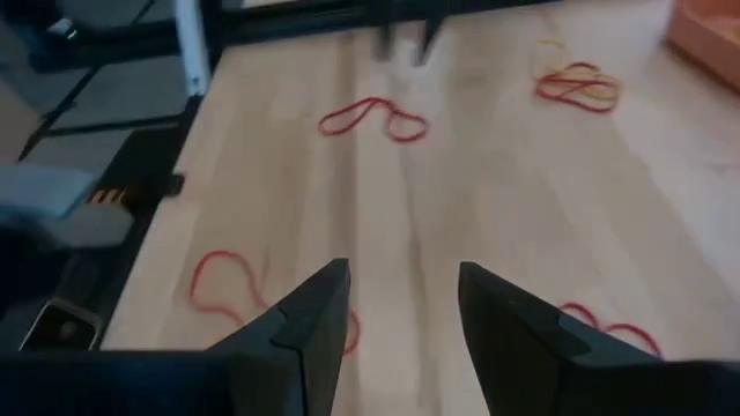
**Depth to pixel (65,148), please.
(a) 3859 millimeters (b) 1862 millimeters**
b

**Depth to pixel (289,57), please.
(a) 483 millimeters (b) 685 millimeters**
a

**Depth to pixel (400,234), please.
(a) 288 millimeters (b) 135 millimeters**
a

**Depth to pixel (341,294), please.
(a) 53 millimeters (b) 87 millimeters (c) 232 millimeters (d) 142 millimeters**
b

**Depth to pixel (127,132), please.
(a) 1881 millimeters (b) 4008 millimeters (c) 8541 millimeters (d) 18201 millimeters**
a

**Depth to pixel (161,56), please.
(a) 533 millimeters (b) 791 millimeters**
a

